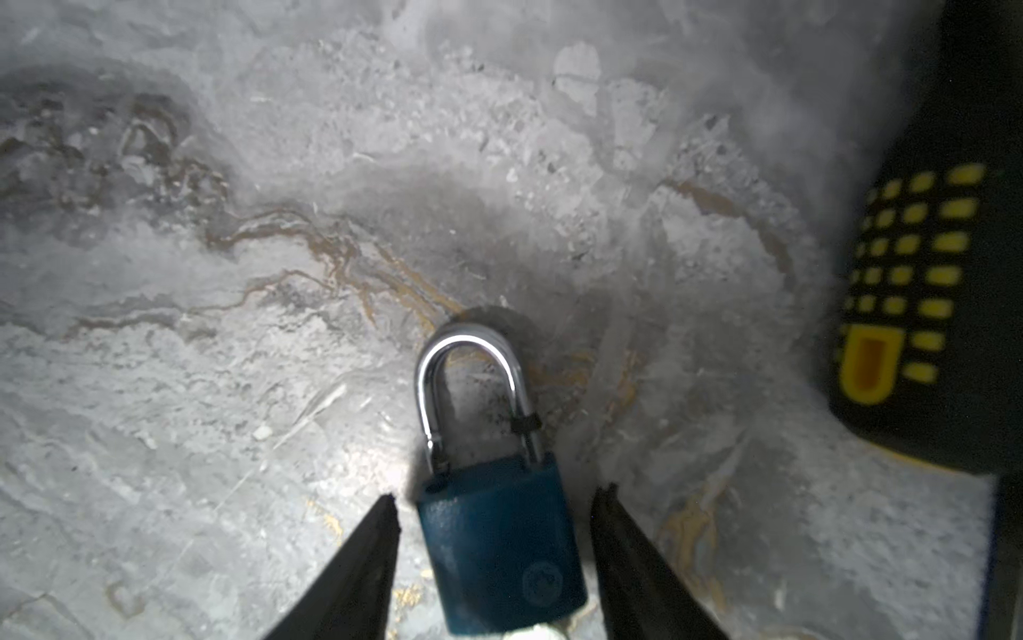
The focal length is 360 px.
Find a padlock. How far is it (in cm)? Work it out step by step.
Position in the image: (498, 534)
Edge pixels: (420, 493), (554, 459)
Span in the image = sqrt((554 - 420)**2 + (493 - 459)**2) = 138 px
Actual span ~ 3.6 cm
Depth = focal length * actual span / span in the image = 360 * 3.6 / 138 = 9.4 cm
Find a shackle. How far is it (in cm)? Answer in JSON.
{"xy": [460, 334], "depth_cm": 9.4}
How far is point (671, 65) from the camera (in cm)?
8.7
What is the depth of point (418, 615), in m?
0.106
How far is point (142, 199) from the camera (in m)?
0.108
